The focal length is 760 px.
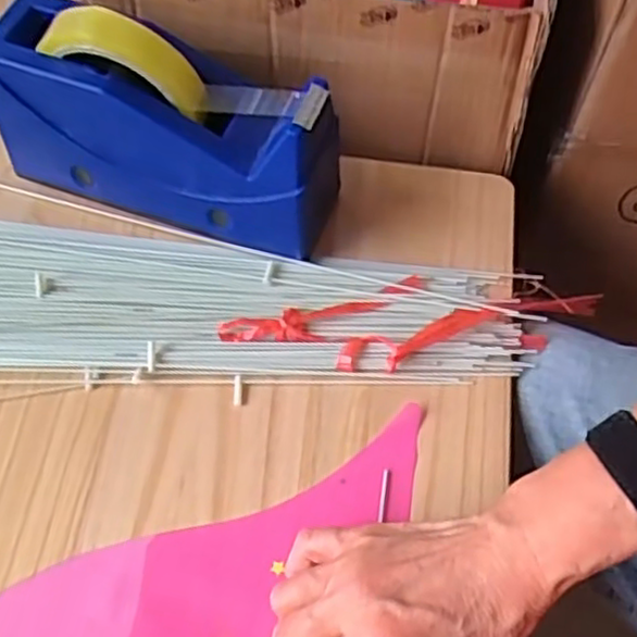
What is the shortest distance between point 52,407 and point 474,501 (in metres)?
0.242

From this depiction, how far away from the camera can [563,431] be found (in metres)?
0.427

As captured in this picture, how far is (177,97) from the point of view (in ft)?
1.417

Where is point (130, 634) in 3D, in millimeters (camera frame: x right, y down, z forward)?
(-92, 155, 359)

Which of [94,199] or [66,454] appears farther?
[94,199]

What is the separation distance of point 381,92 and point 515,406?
22.0cm

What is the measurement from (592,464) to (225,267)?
25.6 centimetres

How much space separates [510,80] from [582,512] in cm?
29.7

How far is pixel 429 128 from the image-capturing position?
517mm

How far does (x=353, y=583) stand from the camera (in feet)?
1.040

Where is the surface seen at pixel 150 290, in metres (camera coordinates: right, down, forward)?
(-0.101, -0.016, 0.462)

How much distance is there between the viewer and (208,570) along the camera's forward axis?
37.7 cm

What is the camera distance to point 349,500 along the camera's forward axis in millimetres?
402

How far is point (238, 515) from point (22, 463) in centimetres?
12.3

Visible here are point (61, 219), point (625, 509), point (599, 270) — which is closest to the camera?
point (625, 509)

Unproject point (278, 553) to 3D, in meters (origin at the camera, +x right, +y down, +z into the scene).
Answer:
(-0.021, 0.123, 0.384)

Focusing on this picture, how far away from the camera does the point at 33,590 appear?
1.219 ft

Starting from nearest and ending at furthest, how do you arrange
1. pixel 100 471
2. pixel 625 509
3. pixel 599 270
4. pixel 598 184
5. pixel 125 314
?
pixel 625 509, pixel 100 471, pixel 125 314, pixel 598 184, pixel 599 270

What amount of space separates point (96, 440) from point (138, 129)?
0.175 metres

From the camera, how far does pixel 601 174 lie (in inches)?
21.86

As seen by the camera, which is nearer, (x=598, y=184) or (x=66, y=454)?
(x=66, y=454)

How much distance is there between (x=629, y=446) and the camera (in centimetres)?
30.2

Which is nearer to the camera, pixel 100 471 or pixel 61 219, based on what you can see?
pixel 100 471
